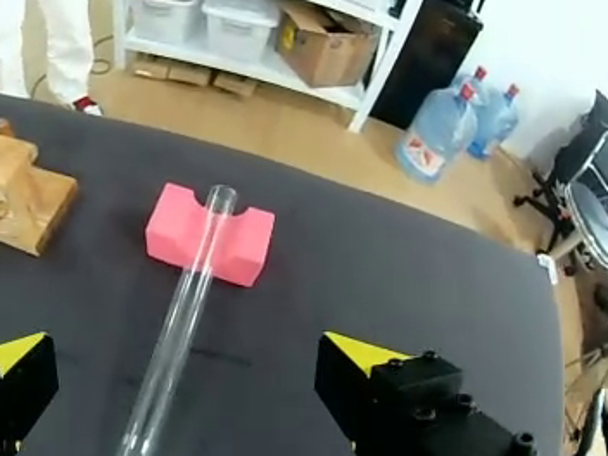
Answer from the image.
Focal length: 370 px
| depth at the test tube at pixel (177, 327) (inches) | 8.8 |
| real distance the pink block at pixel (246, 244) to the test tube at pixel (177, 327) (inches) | 2.8 |
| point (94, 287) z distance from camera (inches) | 8.5 |
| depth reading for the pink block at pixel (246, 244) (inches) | 9.2 |
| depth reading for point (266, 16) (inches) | 50.3 |
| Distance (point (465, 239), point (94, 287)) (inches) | 14.3 |
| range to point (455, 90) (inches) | 55.4 |
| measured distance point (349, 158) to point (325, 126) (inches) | 7.5 |
